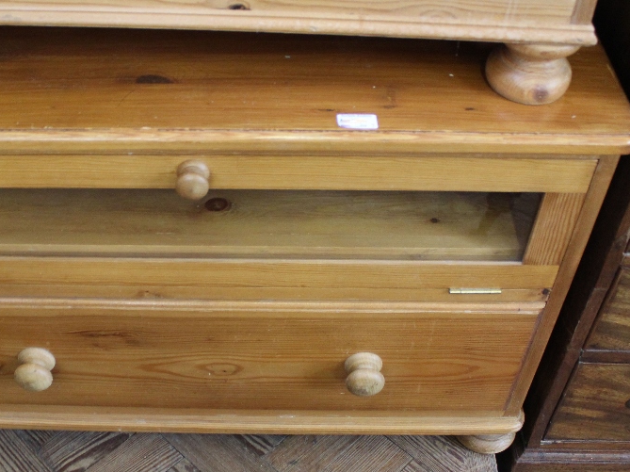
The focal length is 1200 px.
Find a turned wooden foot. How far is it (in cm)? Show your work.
Pixel: (530, 72)
Edge pixels: (485, 73), (572, 70)
Size in the image = √((572 - 485)² + (73 - 70)²) = 87 px
Real size ≈ 8.4 cm
Distance = focal length × real size / size in the image = 1200 × 8.4 / 87 = 115.9 cm
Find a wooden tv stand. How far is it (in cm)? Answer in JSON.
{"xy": [199, 231], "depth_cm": 130.7}
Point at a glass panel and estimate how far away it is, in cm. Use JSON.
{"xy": [201, 222], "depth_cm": 131.6}
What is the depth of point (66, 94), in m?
1.19
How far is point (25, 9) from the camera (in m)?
1.13
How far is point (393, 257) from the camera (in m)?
1.29
